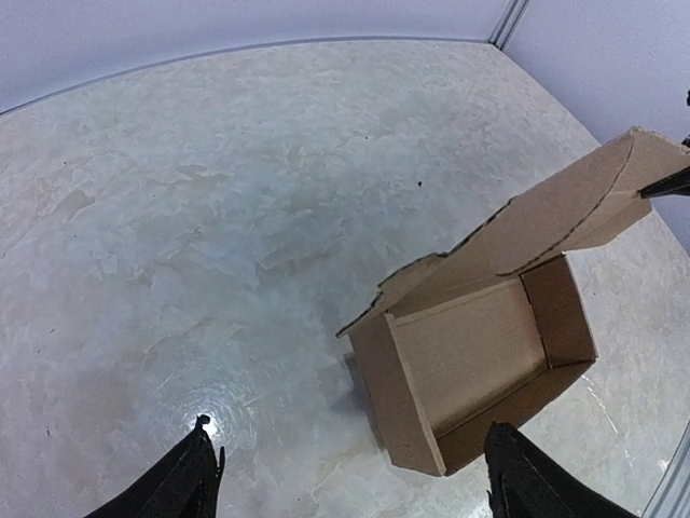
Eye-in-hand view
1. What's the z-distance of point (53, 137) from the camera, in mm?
301 millimeters
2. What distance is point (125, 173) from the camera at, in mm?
299 millimeters
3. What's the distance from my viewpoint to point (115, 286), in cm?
24.6 centimeters
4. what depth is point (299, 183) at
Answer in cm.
33.7 centimeters
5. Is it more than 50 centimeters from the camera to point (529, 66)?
yes
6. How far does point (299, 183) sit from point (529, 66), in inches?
26.9 inches
